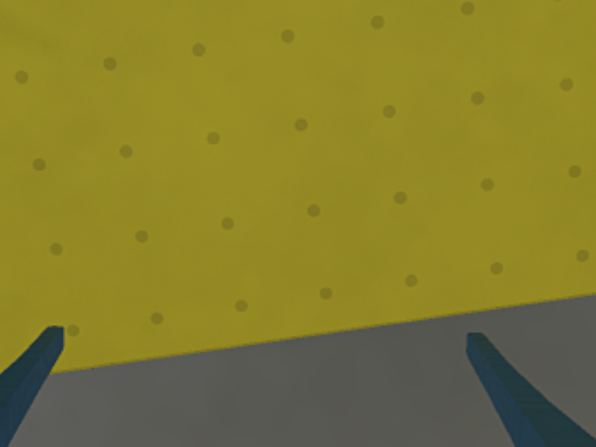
- the spot at x=498, y=208 z-depth: 32 centimeters.
- camera-to-spot at x=153, y=247 distance: 32 centimeters.
- camera-to-spot at x=588, y=118 distance: 31 centimeters.
- the spot at x=85, y=131 range from camera: 30 centimeters.
- point-to-point distance the spot at x=588, y=118–the spot at x=85, y=131: 20 centimeters.
- the spot at x=357, y=124 depth estimate: 31 centimeters.
